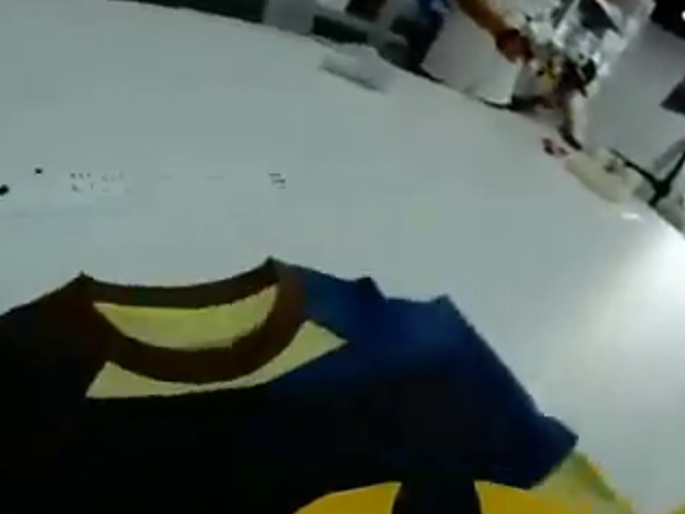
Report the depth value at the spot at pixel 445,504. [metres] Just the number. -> 0.191
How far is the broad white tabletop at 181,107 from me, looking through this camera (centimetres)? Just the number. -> 41.9
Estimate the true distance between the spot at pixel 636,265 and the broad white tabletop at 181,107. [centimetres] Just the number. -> 74.6
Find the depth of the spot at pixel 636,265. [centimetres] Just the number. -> 69.2
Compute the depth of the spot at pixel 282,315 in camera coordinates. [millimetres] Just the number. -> 256
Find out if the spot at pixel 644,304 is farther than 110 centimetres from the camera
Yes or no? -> No.
